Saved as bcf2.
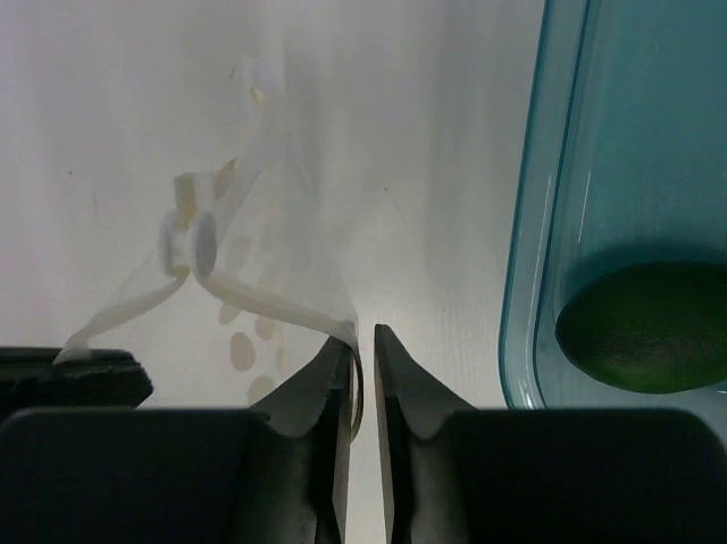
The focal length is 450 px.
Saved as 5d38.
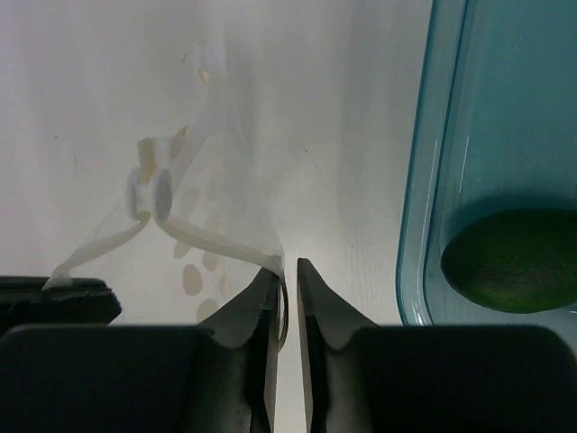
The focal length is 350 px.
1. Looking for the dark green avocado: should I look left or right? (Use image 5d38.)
right
